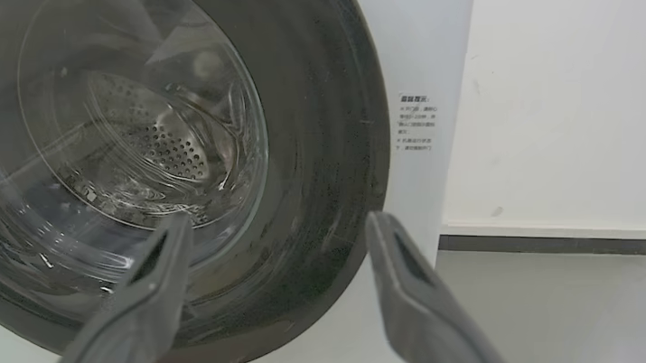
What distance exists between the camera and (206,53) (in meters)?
0.390

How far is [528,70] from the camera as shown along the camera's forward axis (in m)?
0.948

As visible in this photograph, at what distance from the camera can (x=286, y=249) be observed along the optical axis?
0.401 metres

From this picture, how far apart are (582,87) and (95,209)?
3.082 ft

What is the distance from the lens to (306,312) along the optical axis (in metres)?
0.412

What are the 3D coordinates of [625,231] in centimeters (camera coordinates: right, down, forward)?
(69.7, 11.7, 110.0)

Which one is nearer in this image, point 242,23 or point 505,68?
point 242,23

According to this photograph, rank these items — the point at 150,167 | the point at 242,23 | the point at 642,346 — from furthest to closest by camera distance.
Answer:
the point at 642,346 > the point at 150,167 > the point at 242,23

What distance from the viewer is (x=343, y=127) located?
1.138 feet

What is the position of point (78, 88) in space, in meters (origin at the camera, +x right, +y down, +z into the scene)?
(-0.244, -0.093, 0.424)

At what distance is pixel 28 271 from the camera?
440 millimetres

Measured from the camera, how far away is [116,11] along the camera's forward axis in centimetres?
37.4

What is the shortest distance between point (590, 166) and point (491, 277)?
1.051 ft

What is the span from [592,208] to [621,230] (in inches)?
3.88

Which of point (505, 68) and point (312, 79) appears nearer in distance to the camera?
point (312, 79)

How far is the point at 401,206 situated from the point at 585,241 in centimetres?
90.4

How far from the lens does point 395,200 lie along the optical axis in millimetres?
413

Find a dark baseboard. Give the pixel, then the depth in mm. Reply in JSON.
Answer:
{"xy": [546, 244], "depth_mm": 1131}
